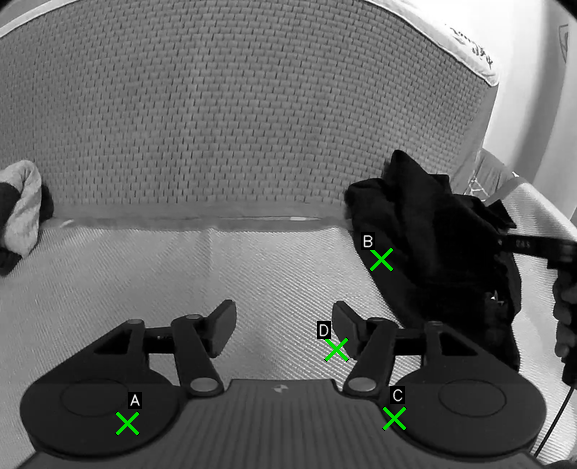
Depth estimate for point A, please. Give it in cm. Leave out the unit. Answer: 4.0
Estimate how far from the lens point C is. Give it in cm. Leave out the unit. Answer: 4.6
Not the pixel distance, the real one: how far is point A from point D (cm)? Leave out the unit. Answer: 20.1
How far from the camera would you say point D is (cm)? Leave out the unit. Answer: 21.8
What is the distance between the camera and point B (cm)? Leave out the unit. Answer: 30.6
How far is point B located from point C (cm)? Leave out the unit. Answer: 27.3
